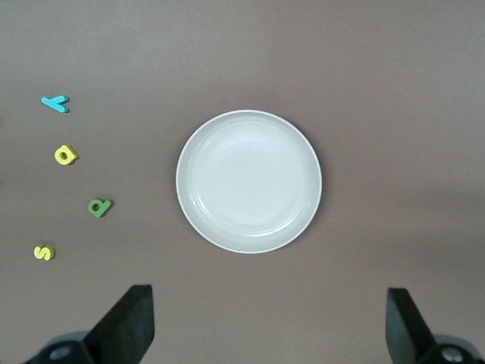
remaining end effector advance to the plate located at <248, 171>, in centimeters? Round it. 40 cm
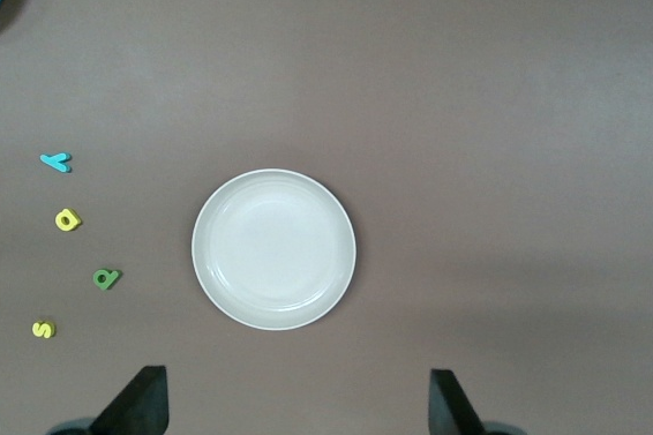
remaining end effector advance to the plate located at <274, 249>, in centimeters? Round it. 40 cm
